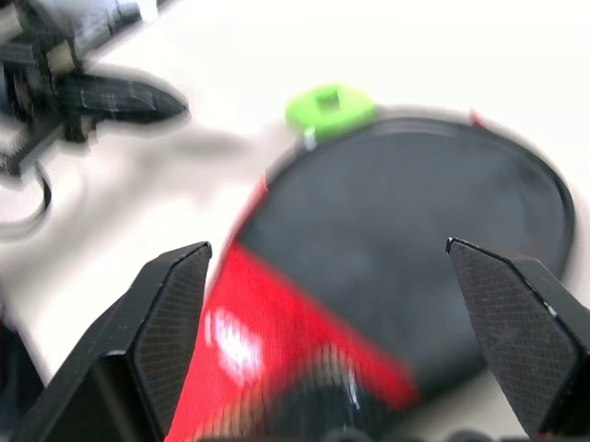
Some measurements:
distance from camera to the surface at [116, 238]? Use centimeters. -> 29.2 cm
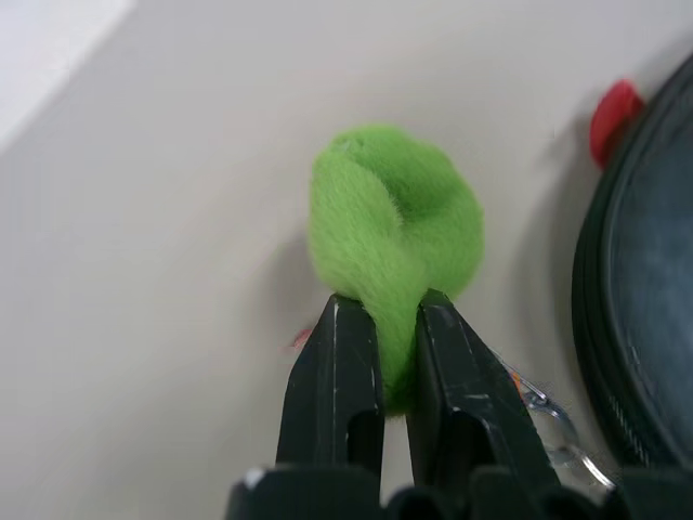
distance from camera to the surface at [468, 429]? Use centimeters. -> 6.2 cm
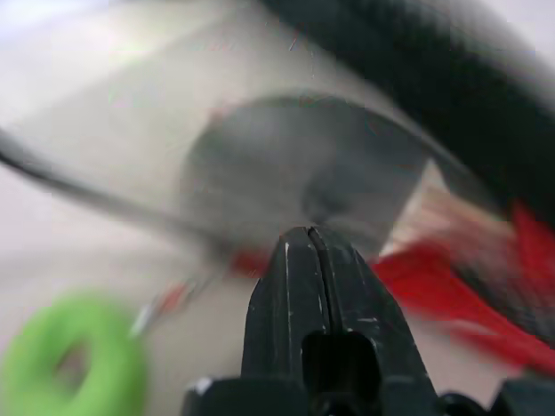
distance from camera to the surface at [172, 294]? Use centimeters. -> 19.6 cm
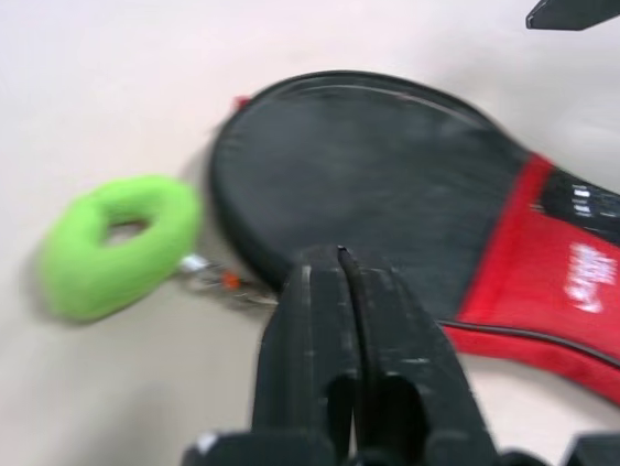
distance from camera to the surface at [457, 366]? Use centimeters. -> 6.5 cm
